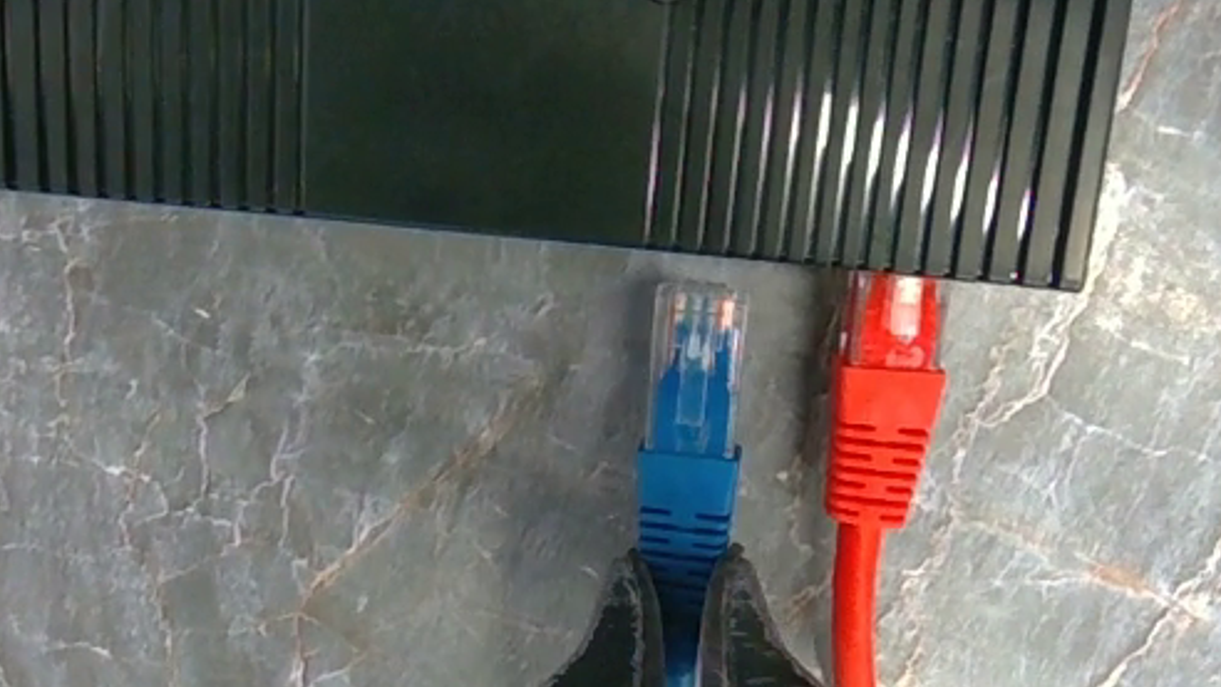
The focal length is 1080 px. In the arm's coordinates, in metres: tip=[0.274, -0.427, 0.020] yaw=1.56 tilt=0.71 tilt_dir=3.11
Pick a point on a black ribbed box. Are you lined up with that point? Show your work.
Black ribbed box: pixel (281, 33)
Spot straight below the gripper: (690, 570)
Offset right in the picture ~ -0.044 m
Offset up in the picture ~ 0.069 m
Picture right, in the arm's axes = (cos(yaw), sin(yaw)) = (cos(1.56), sin(1.56)) = (0.011, 1.000)
Picture up, in the arm's axes = (-sin(yaw), cos(yaw)) = (-1.000, 0.011)
Move = offset right * picture right + offset up * picture up = -0.044 * (0.011, 1.000) + 0.069 * (-1.000, 0.011) = (-0.069, -0.043) m
New position = tip + move = (0.274, -0.427) + (-0.069, -0.043) = (0.205, -0.470) m
Length of the move = sqrt((-0.069)**2 + (-0.043)**2) = 0.081 m
Lined up (within 0.02 m)? 0.081 >= 0.02, so no
